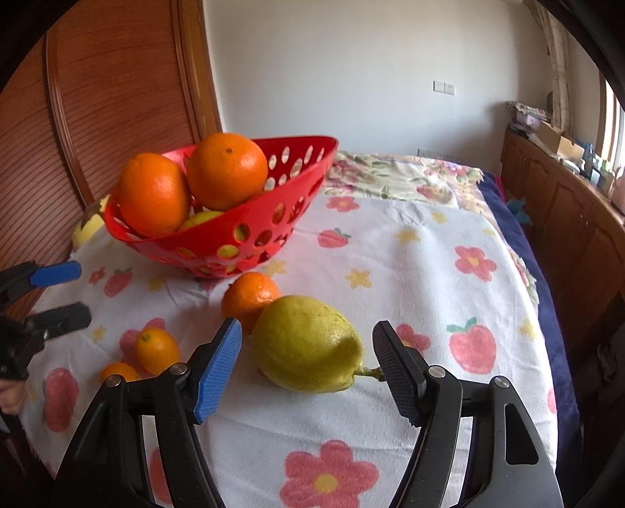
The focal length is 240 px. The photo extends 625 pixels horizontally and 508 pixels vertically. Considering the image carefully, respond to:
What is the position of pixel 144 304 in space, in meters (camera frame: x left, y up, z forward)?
(0.168, -0.047, 0.205)

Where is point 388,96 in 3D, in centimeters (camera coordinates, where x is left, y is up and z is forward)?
(-62.3, 123.6, 145.4)

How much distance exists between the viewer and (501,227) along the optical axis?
667 mm

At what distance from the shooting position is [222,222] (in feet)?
0.437

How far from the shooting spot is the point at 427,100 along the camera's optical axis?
1361 mm

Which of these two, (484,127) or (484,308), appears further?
(484,127)

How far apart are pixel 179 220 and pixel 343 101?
188.2 centimetres

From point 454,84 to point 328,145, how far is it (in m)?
1.868

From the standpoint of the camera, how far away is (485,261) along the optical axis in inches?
8.28

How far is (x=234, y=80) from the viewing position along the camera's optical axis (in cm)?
163.6

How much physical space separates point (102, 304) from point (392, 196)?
0.897 metres

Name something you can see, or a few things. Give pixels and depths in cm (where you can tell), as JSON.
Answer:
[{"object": "yellow-green pear", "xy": [304, 344], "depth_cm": 11.4}, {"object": "tangerine", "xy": [250, 297], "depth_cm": 15.3}, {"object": "red perforated basket", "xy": [273, 203], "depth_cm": 14.3}, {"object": "wooden headboard", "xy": [117, 98]}]

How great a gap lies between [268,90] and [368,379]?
7.119 ft

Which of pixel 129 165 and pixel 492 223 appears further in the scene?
pixel 492 223

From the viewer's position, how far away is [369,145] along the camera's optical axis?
178.7cm

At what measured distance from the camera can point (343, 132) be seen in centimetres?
177.7

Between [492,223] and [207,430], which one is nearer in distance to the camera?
[207,430]

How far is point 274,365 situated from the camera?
0.116 metres
